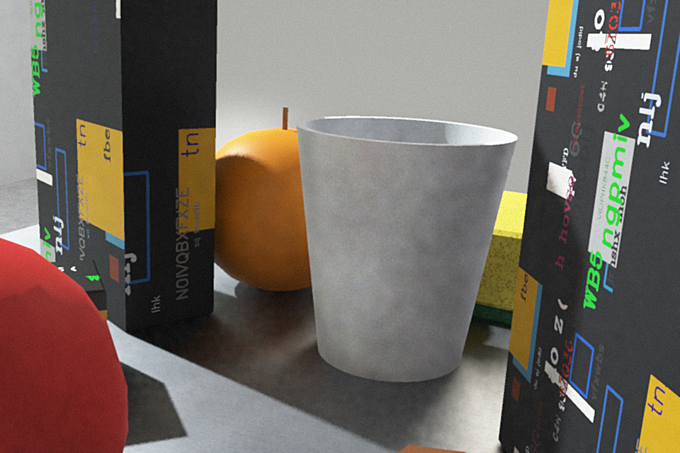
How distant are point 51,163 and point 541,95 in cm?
22.2

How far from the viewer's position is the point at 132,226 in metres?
0.283

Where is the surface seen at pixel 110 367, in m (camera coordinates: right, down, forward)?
(-0.044, 0.027, 0.145)

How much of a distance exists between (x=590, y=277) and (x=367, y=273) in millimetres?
92

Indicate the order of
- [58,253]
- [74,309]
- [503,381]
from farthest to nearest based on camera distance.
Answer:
[58,253] > [503,381] > [74,309]

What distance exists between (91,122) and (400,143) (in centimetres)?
13.1

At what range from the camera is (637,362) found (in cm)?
15.1

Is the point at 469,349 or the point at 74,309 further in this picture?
the point at 469,349

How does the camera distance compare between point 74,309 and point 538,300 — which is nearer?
point 74,309

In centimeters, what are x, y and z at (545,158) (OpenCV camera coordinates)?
(5.4, -1.8, 19.6)

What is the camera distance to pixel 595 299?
168mm

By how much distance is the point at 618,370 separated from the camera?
0.517ft

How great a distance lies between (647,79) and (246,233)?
0.639ft

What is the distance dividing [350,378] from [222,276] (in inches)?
4.81

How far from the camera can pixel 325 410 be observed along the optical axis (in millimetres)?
240

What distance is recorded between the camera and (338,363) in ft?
0.883

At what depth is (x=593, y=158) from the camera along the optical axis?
0.170 meters

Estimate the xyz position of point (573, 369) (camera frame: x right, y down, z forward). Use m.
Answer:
(0.056, 0.034, 0.178)

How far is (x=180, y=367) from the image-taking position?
26.5 centimetres

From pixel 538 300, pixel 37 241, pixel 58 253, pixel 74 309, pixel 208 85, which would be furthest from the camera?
pixel 37 241

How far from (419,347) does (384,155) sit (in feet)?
0.231

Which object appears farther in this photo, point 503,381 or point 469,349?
point 469,349

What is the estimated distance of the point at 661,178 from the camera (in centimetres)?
14.3
